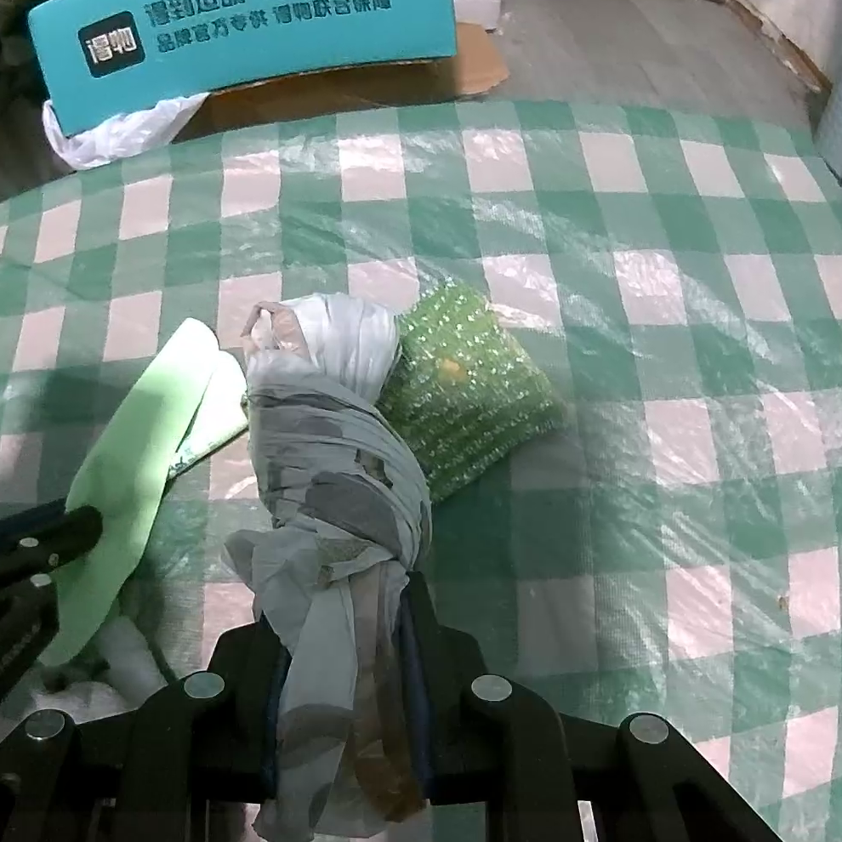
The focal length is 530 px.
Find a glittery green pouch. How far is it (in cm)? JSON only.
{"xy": [465, 396], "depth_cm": 19.3}
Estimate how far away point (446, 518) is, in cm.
19.1
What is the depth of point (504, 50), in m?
0.77
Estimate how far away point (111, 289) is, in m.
0.24
